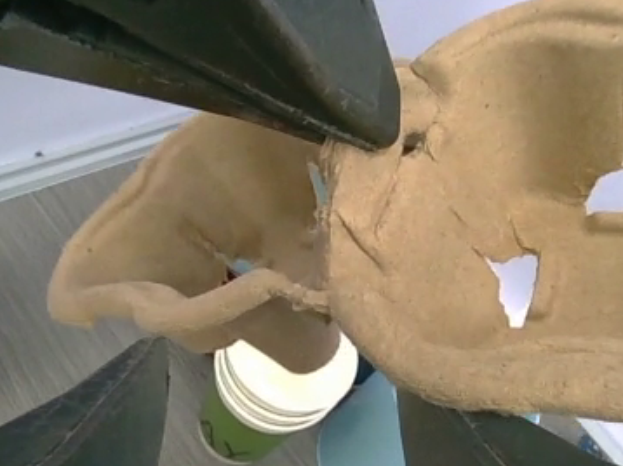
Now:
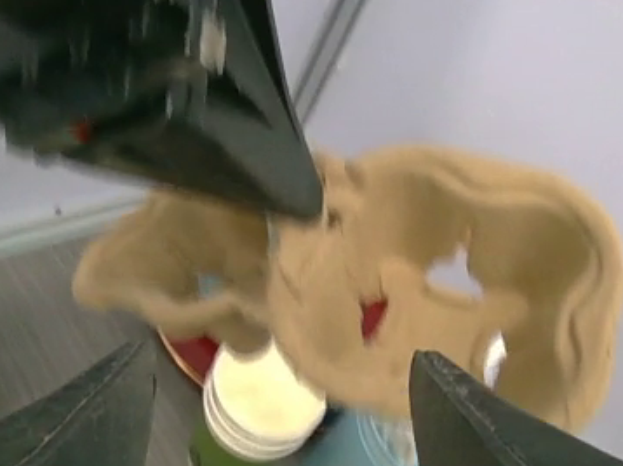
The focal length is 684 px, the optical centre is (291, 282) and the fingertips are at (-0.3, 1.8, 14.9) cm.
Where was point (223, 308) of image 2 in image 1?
[256, 294]
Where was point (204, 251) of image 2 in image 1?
[231, 229]
